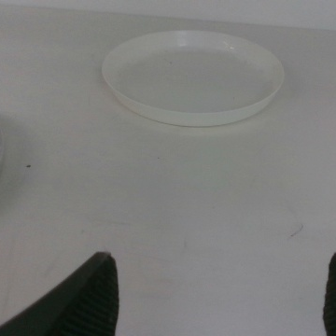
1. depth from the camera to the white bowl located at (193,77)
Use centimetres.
45.8 centimeters, roughly.
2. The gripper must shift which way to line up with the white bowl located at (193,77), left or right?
Confirmed: left.
